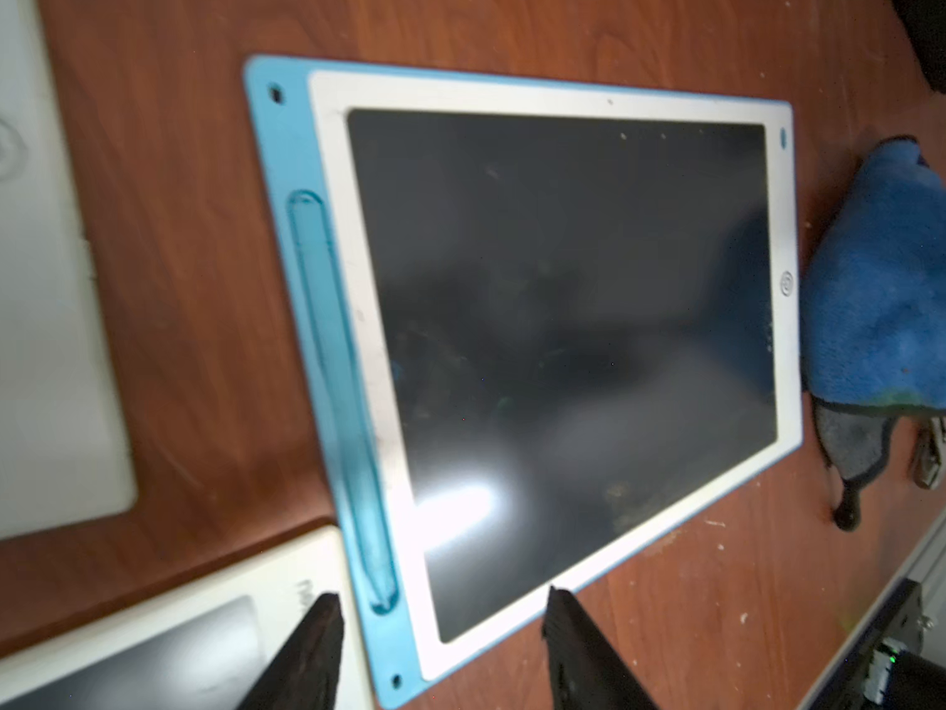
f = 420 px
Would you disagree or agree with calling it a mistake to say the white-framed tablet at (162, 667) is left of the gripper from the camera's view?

Disagree.

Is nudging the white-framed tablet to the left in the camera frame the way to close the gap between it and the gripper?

No.

